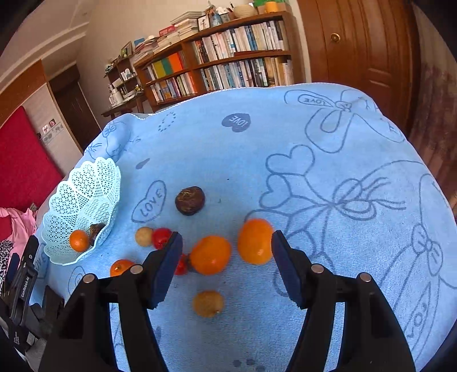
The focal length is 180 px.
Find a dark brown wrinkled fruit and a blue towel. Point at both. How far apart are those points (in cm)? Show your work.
Dark brown wrinkled fruit: pixel (189, 200), depth ≈ 21.6 cm
Blue towel: pixel (311, 159), depth ≈ 23.0 cm
Offset across the image ≈ 17.8 cm
Depth offset = 23.0 − 21.6 = 1.4 cm
Straight-line distance = √(offset across the image² + depth offset²) = √(17.8² + 1.4²) = 17.9 cm
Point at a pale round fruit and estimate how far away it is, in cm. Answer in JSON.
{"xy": [208, 302], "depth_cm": 12.7}
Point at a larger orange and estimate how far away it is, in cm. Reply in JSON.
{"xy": [254, 238], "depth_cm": 14.9}
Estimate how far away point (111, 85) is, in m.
1.989
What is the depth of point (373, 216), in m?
0.151
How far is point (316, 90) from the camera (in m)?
0.363
